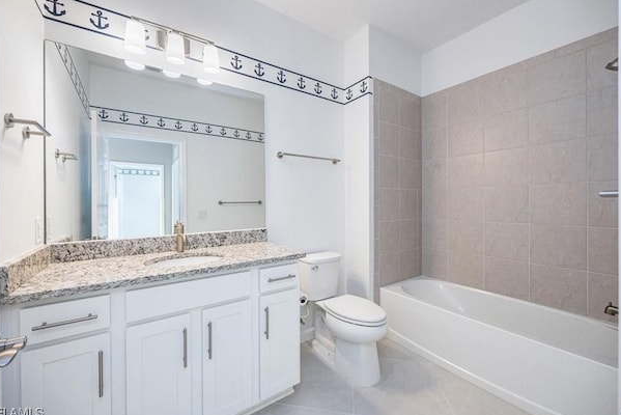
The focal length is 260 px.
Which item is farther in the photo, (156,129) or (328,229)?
(328,229)

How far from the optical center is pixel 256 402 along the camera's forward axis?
54.3 inches

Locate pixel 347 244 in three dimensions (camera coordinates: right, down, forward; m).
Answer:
(0.34, 0.34, 2.43)

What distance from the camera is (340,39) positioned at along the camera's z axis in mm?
2384

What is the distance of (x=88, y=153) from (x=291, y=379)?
67.9 inches

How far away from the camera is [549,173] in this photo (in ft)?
6.25

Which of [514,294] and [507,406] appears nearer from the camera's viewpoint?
[507,406]

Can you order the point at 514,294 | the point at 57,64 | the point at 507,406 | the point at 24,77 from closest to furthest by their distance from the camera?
the point at 24,77 < the point at 57,64 < the point at 507,406 < the point at 514,294

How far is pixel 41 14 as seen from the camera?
1192mm

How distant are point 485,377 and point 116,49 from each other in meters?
2.95

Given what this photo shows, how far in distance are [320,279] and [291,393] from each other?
74cm

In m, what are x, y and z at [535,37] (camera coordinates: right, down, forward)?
(1.67, -1.26, 1.95)

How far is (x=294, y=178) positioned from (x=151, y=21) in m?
1.34

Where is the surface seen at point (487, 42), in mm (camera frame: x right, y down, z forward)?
(1485, -1389, 2200)

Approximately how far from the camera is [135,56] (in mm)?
1454

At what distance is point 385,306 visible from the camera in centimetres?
233

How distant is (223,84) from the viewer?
5.75ft

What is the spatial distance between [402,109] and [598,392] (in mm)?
2243

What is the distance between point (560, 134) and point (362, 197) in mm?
1428

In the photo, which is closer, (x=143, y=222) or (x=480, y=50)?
(x=143, y=222)

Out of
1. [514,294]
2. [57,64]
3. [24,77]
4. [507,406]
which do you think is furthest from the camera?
[514,294]

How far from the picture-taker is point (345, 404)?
5.14 ft

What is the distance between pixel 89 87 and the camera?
4.53 ft
